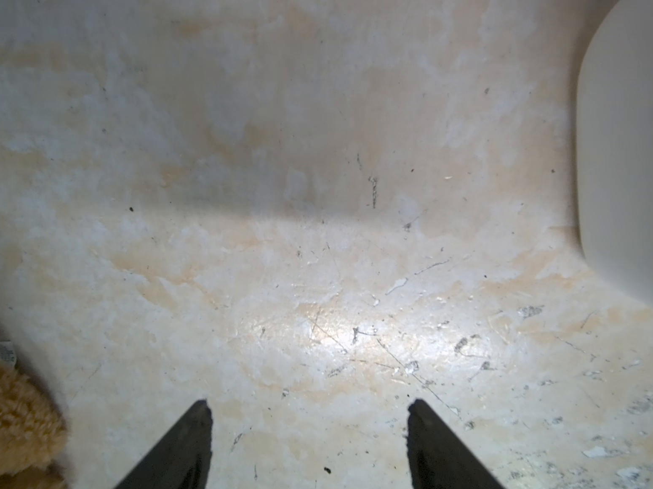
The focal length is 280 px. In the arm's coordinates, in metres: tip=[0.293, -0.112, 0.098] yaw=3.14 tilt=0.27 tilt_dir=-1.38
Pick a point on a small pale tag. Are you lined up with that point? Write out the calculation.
Small pale tag: at (3, 349)
Where the gripper would land: (327, 307)
Error right in the picture ≈ -0.229 m
Error up in the picture ≈ -0.032 m
Picture right, in the arm's axes = (cos(yaw), sin(yaw)) = (cos(3.14), sin(3.14)) = (-1.000, 0.002)
Picture up, in the arm's axes = (-sin(yaw), cos(yaw)) = (-0.002, -1.000)
Move = error right × picture right + error up × picture up = -0.229 × (-1.000, 0.002) + (-0.032) × (-0.002, -1.000) = (0.229, 0.032) m
Target = tip + move = (0.293, -0.112) + (0.229, 0.032) = (0.522, -0.080) m
Length of the move = √(0.229² + 0.032²) = 0.231 m
Lined up (within 0.02 m)? 0.231 ≥ 0.02, so no
